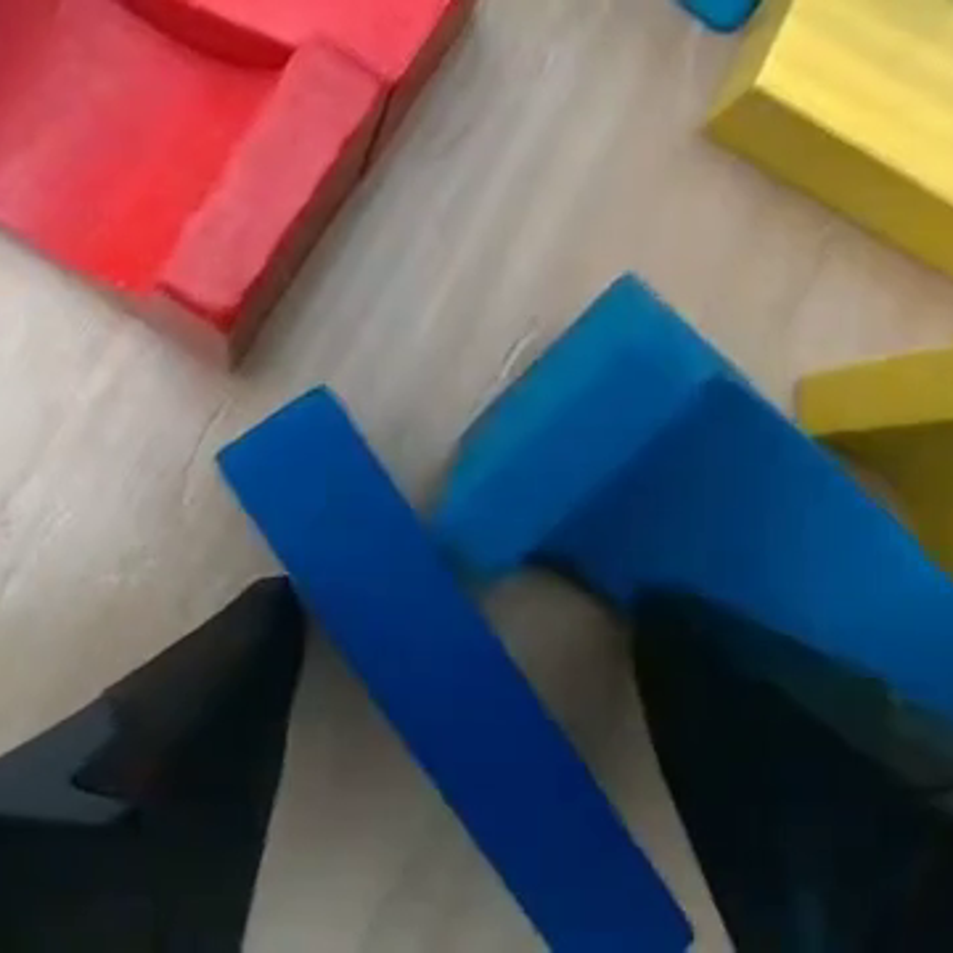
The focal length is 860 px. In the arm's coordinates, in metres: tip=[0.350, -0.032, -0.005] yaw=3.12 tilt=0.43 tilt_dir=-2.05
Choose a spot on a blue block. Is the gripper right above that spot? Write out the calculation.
Blue block: at (329, 512)
Spot straight below the gripper: (454, 634)
Error right in the picture: about -0.019 m
Error up in the picture: about 0.016 m
Picture right, in the arm's axes = (cos(yaw), sin(yaw)) = (cos(3.12), sin(3.12)) = (-1.000, 0.022)
Picture up, in the arm's axes = (-sin(yaw), cos(yaw)) = (-0.022, -1.000)
Move = error right * picture right + error up * picture up = -0.019 * (-1.000, 0.022) + 0.016 * (-0.022, -1.000) = (0.019, -0.016) m
New position = tip + move = (0.350, -0.032) + (0.019, -0.016) = (0.369, -0.048) m
Distance to move = sqrt(0.019^2 + (-0.016)^2) = 0.025 m
Lined up (within 0.02 m)? 0.025 >= 0.02, so no
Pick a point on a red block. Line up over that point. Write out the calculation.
Red block: at (152, 131)
Spot straight below the gripper: (454, 634)
Error right in the picture: about -0.037 m
Error up in the picture: about 0.057 m
Picture right, in the arm's axes = (cos(yaw), sin(yaw)) = (cos(3.12), sin(3.12)) = (-1.000, 0.022)
Picture up, in the arm's axes = (-sin(yaw), cos(yaw)) = (-0.022, -1.000)
Move = error right * picture right + error up * picture up = -0.037 * (-1.000, 0.022) + 0.057 * (-0.022, -1.000) = (0.036, -0.058) m
New position = tip + move = (0.350, -0.032) + (0.036, -0.058) = (0.386, -0.090) m
Distance to move = sqrt(0.036^2 + (-0.058)^2) = 0.068 m
Lined up before moving (within 0.02 m)? 0.068 >= 0.02, so no
